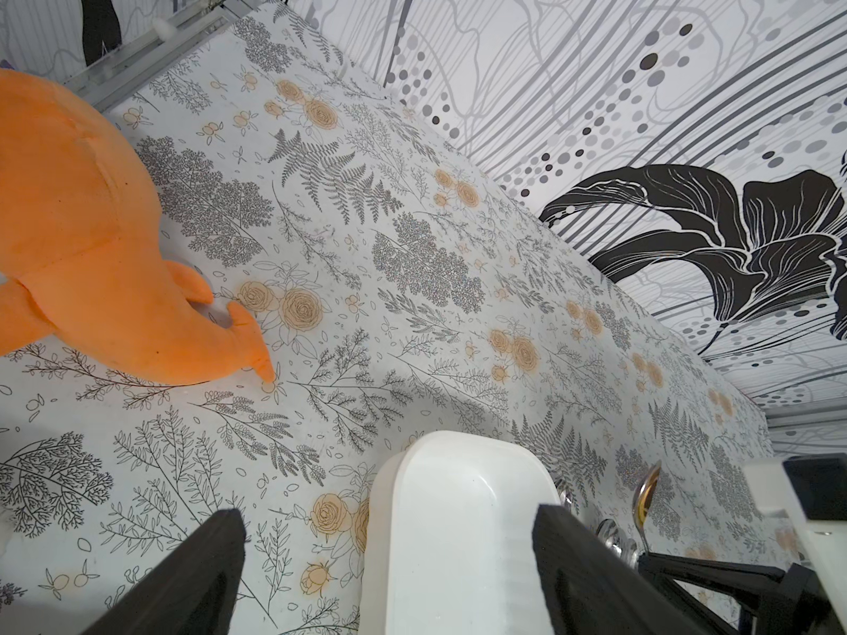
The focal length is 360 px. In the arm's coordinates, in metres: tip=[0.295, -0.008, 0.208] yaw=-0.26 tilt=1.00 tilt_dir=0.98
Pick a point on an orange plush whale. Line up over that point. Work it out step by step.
Orange plush whale: pixel (15, 173)
Spot straight below the gripper: (254, 511)
Gap right in the image ~ -0.153 m
Gap up in the image ~ 0.144 m
Image right, in the arm's axes = (cos(yaw), sin(yaw)) = (cos(-0.26), sin(-0.26)) = (0.966, -0.257)
Image up, in the arm's axes = (-sin(yaw), cos(yaw)) = (0.257, 0.966)
Move = gap right * image right + gap up * image up = -0.153 * (0.966, -0.257) + 0.144 * (0.257, 0.966) = (-0.111, 0.178) m
New position = tip + move = (0.295, -0.008) + (-0.111, 0.178) = (0.184, 0.170) m
Length of the move = sqrt((-0.111)**2 + 0.178**2) = 0.210 m
Lined up already (within 0.02 m)? 0.210 >= 0.02, so no
